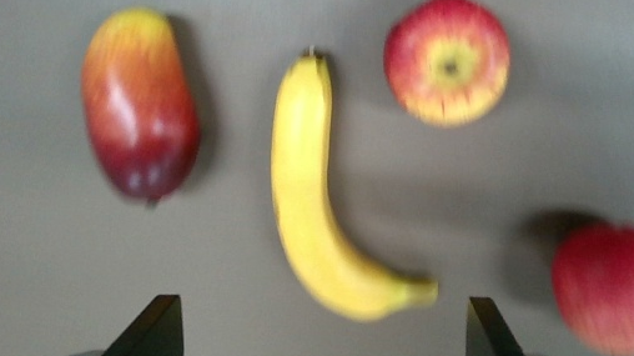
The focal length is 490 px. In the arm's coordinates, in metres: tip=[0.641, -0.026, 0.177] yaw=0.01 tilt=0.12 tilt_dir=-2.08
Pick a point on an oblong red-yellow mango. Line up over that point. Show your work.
Oblong red-yellow mango: pixel (140, 103)
Going straight down, the gripper lands at: (355, 179)
Error right in the image ≈ -0.121 m
Error up in the image ≈ 0.062 m
Image right, in the arm's axes = (cos(yaw), sin(yaw)) = (cos(0.01), sin(0.01)) = (1.000, 0.010)
Image up, in the arm's axes = (-sin(yaw), cos(yaw)) = (-0.010, 1.000)
Move = error right * image right + error up * image up = -0.121 * (1.000, 0.010) + 0.062 * (-0.010, 1.000) = (-0.122, 0.061) m
Target = tip + move = (0.641, -0.026) + (-0.122, 0.061) = (0.519, 0.035) m
Length of the move = sqrt((-0.122)^2 + 0.061^2) = 0.136 m
Lined up already (within 0.02 m)? 0.136 >= 0.02, so no
